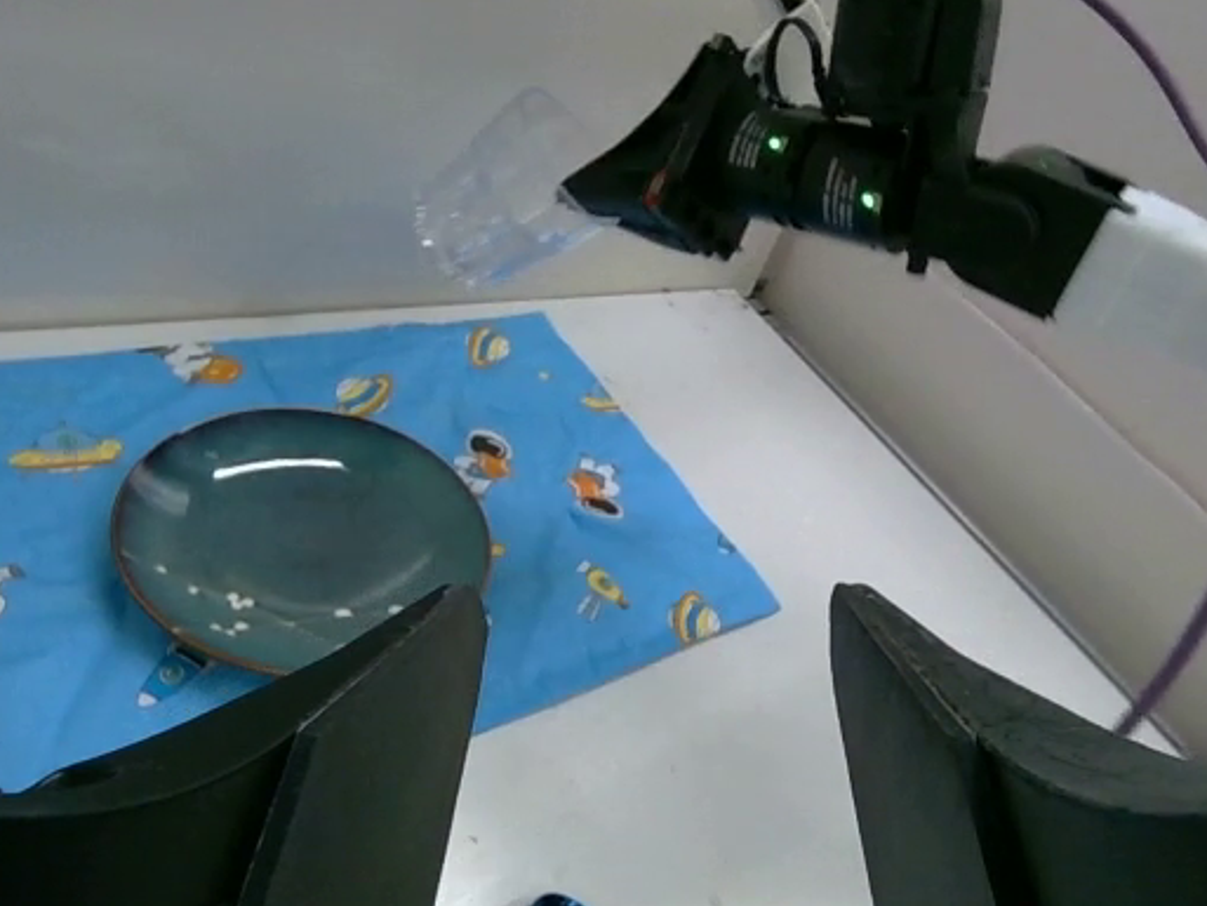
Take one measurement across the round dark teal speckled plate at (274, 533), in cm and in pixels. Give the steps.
Physical span ≈ 20.8 cm
Edge pixels: (134, 598), (438, 460)
Span in pixels = √((438 − 134)² + (598 − 460)²) = 334 px
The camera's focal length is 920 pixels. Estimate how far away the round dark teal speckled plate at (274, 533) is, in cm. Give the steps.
Depth = focal length × physical span ÷ span in pixels = 920 × 20.8 ÷ 334 = 57.3 cm
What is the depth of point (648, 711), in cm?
59.2
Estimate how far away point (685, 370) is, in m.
0.897
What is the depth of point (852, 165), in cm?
44.0
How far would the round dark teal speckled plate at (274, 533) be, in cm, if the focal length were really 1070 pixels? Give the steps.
Depth = focal length × physical span ÷ span in pixels = 1070 × 20.8 ÷ 334 = 66.6 cm
